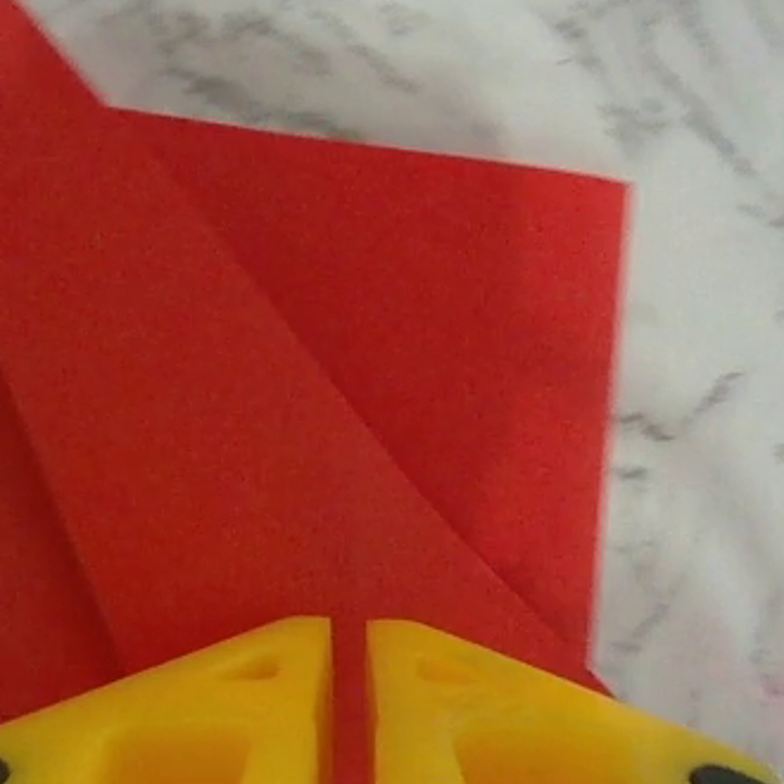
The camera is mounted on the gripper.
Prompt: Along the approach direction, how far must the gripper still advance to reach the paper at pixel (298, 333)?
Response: Something like 1.3 cm.

